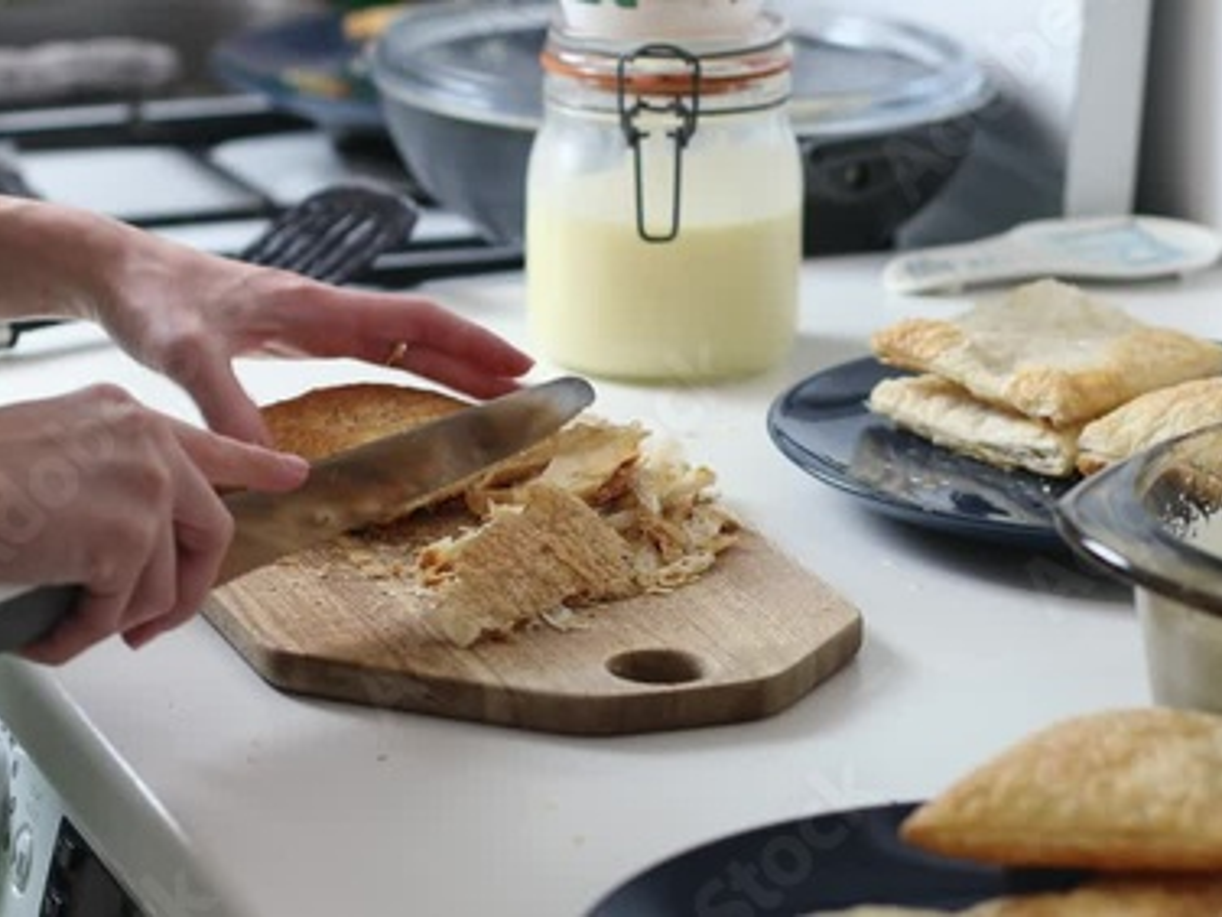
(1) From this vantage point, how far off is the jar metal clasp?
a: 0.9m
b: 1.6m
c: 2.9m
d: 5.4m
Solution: b: 1.6m
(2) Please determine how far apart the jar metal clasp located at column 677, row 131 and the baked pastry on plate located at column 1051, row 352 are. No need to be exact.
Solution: 0.2m
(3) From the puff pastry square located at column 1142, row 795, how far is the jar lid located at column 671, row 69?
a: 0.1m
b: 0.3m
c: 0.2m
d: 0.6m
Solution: d: 0.6m
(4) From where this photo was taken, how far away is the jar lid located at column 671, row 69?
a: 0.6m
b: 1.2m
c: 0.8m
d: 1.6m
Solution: d: 1.6m
